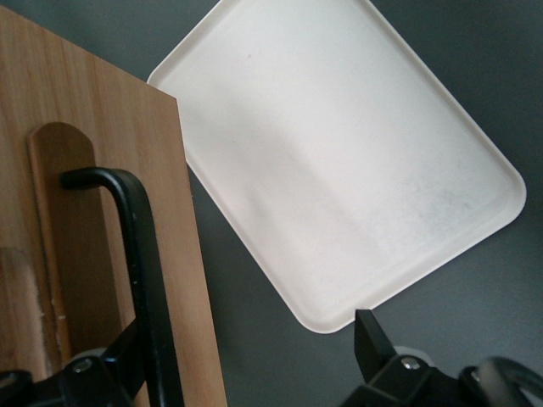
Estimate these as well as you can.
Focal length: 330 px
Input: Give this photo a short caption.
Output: White tray beside a wooden panel with a black handle
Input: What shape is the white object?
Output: It is a rectangle with rounded corners.
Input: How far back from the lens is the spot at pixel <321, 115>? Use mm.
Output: approx. 367 mm
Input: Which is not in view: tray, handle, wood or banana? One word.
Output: Banana
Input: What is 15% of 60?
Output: It's 9
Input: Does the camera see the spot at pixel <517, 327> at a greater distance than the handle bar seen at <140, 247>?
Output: yes
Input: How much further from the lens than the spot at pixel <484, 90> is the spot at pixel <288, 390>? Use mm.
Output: approx. 76 mm
